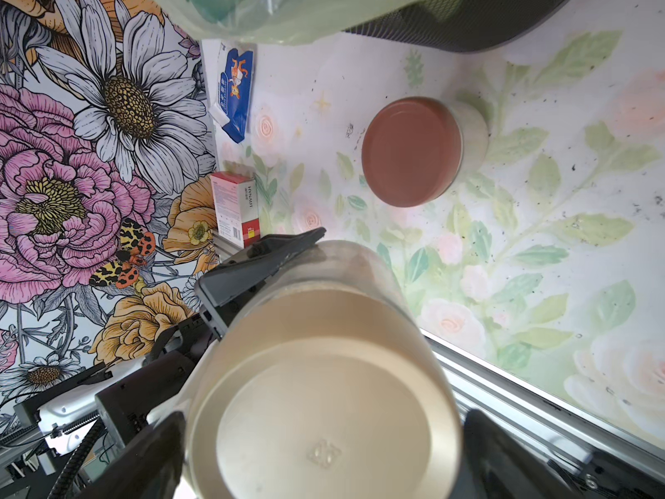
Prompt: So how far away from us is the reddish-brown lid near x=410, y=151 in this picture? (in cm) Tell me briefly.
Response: 23.2 centimetres, roughly.

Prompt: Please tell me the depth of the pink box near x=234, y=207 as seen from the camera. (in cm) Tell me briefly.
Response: 55.7 centimetres from the camera.

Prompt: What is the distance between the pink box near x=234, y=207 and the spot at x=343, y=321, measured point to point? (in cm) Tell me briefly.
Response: Around 52.4 centimetres.

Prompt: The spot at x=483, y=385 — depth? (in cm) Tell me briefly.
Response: Roughly 38.4 centimetres from the viewpoint.

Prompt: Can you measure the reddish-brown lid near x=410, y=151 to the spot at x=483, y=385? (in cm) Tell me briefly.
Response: Approximately 32.6 centimetres.

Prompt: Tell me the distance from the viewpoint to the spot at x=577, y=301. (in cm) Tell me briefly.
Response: About 29.0 centimetres.

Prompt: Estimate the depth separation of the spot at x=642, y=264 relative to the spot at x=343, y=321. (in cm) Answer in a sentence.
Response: My estimate is 17.0 centimetres.

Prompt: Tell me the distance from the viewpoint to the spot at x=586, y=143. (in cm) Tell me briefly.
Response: Roughly 25.2 centimetres from the viewpoint.

